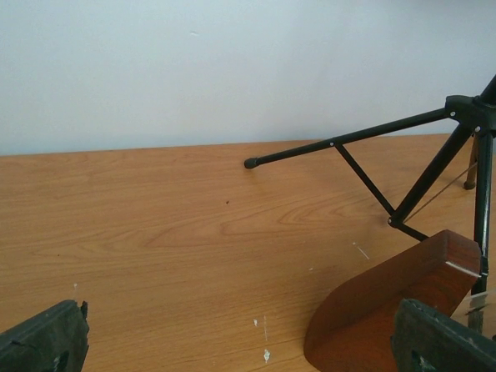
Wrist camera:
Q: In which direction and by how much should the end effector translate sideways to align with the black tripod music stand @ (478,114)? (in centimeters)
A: 26 centimeters right
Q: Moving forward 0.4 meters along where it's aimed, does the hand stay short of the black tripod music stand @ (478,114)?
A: no
